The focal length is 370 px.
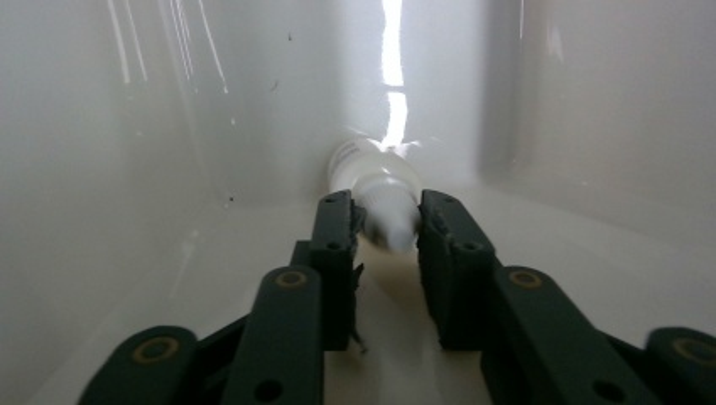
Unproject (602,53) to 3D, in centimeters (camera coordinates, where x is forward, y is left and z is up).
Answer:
(14.2, -9.6, 5.9)

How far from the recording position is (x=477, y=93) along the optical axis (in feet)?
0.565

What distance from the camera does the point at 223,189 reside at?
16.8 cm

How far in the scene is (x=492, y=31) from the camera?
0.542 feet

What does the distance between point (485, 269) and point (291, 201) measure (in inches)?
4.53

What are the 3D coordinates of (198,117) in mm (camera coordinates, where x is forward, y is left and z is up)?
(158, 68, 37)

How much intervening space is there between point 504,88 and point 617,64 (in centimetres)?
4.6

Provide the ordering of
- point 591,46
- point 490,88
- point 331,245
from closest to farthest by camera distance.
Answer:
point 331,245 → point 591,46 → point 490,88

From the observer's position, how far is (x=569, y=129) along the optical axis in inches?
6.26

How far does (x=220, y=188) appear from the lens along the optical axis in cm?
16.8

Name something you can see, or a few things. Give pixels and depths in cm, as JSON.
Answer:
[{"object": "small white bottle", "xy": [377, 179], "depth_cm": 12.2}]

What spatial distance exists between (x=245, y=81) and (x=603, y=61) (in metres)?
0.145

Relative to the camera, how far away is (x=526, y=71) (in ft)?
0.555

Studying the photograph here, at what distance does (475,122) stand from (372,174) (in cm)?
7.7

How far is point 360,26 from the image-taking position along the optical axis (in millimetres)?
157

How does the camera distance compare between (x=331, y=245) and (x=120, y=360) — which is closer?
(x=120, y=360)

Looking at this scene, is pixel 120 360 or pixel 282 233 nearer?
pixel 120 360

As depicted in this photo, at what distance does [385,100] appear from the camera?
0.548 feet
